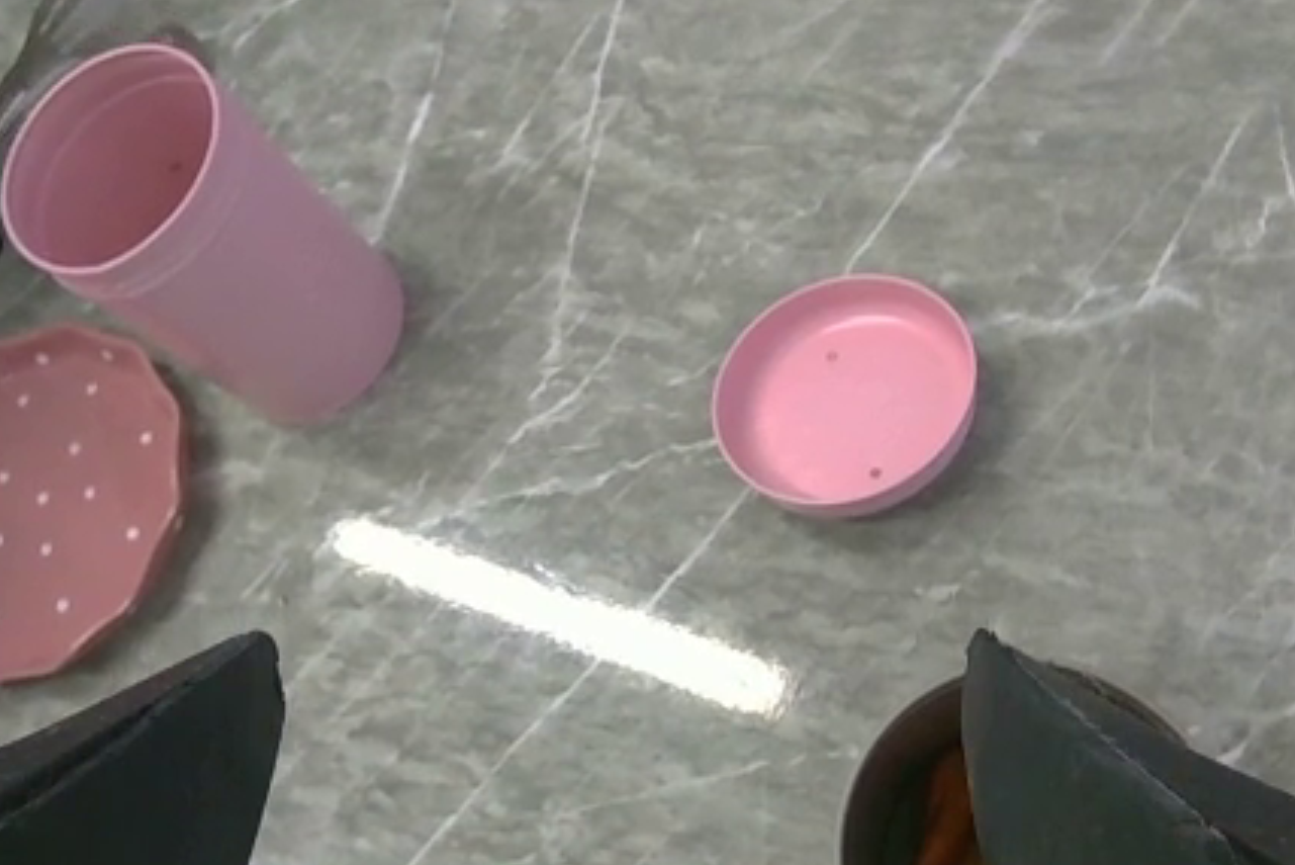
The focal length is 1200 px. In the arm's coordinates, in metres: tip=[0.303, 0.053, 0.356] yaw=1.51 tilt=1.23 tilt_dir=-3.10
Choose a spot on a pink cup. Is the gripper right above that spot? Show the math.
Pink cup: pixel (286, 277)
Going straight down, the gripper lands at: (889, 848)
Gap right in the image: about -0.236 m
Gap up in the image: about 0.235 m
Image right, in the arm's axes = (cos(yaw), sin(yaw)) = (cos(1.51), sin(1.51)) = (0.061, 0.998)
Image up, in the arm's axes = (-sin(yaw), cos(yaw)) = (-0.998, 0.061)
Move = gap right * image right + gap up * image up = -0.236 * (0.061, 0.998) + 0.235 * (-0.998, 0.061) = (-0.249, -0.221) m
Goal = tip + move = (0.303, 0.053) + (-0.249, -0.221) = (0.054, -0.168) m
Length of the move = sqrt((-0.249)^2 + (-0.221)^2) = 0.333 m
Lined up (within 0.02 m)? 0.333 >= 0.02, so no
